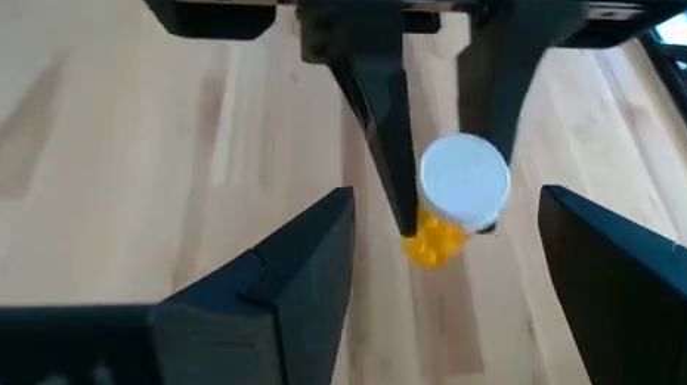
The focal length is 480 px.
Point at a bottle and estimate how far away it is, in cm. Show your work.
Position in the image: (464, 180)
Edges: (420, 195), (500, 211)
Size in the image = √((500 - 420)² + (211 - 195)²) = 82 px
True size ≈ 2.2 cm
Distance = focal length · true size / size in the image = 480 · 2.2 / 82 = 12.9 cm
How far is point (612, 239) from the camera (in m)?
0.077
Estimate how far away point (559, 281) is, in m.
0.095
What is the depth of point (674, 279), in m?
0.064
